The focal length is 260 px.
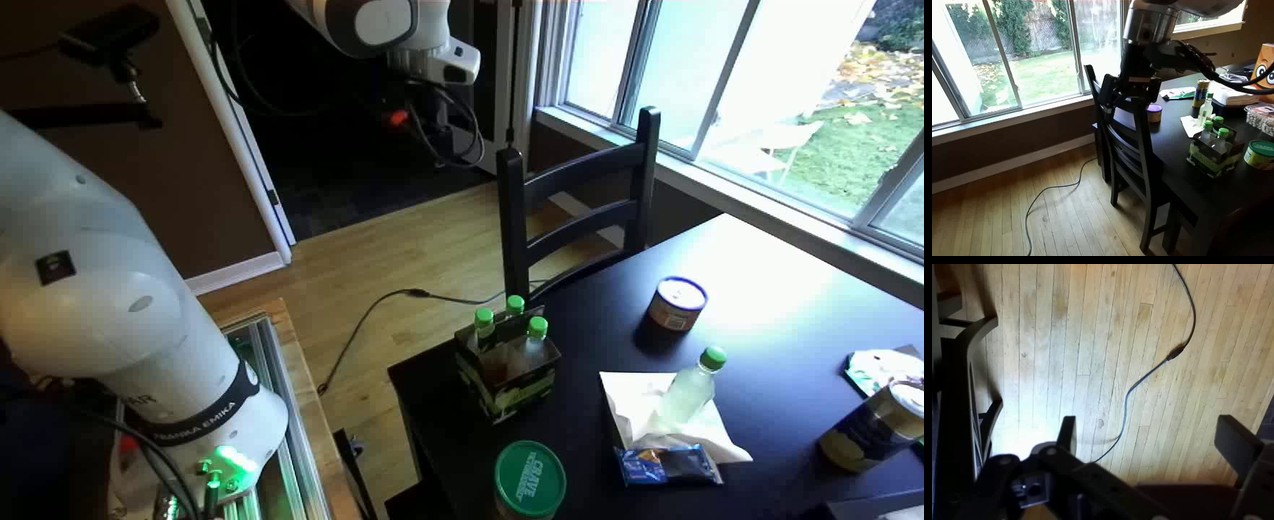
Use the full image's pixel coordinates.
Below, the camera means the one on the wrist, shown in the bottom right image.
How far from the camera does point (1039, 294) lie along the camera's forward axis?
1.118 metres

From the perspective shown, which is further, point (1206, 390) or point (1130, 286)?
point (1206, 390)

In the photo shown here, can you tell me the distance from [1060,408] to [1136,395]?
0.430 m

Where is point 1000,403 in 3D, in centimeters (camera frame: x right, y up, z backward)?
(-49.5, -5.8, -125.8)

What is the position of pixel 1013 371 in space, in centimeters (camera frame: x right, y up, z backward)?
(-42.3, 9.5, -123.3)

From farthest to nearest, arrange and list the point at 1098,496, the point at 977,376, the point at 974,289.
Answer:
the point at 977,376 → the point at 974,289 → the point at 1098,496

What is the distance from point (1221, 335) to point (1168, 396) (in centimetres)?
44.3

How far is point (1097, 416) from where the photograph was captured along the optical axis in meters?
1.481

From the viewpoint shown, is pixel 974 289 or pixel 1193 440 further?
pixel 1193 440

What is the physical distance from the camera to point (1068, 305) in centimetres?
117.0

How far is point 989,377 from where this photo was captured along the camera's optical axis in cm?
121.3

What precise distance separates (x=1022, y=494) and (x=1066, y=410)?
1.305 m

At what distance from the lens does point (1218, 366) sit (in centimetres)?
155.4

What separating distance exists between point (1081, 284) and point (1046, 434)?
0.796 m

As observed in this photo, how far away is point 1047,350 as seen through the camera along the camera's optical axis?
4.044ft

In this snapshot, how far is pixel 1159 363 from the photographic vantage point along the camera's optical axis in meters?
1.433

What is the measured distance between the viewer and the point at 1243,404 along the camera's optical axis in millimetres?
1755
